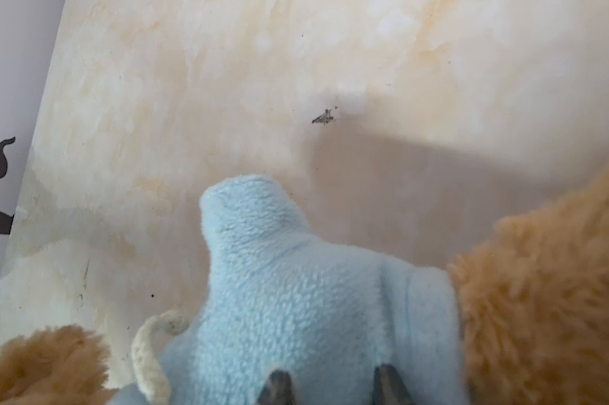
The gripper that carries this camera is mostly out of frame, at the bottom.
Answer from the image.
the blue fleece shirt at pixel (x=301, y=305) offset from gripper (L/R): left by 0.006 m
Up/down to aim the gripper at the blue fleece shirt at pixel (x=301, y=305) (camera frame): up
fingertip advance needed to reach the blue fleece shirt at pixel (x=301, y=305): 0.010 m
